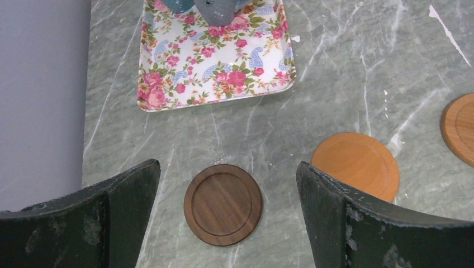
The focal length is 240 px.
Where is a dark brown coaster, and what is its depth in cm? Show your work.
Location: (222, 197)
Opposite edges: (199, 173), (246, 236)
Apparent size = sqrt((246 - 199)^2 + (236 - 173)^2) = 79 px
Real size: about 8.9 cm
Distance = focal length * real size / apparent size = 240 * 8.9 / 79 = 27.0 cm
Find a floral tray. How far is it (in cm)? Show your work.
Location: (208, 64)
Opposite edges: (140, 55), (293, 55)
Apparent size = 293 - 140 = 153 px
Real size: about 21.9 cm
Distance = focal length * real size / apparent size = 240 * 21.9 / 153 = 34.4 cm
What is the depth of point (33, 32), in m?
0.333
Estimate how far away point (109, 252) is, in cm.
9.2
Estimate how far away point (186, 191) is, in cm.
29.0
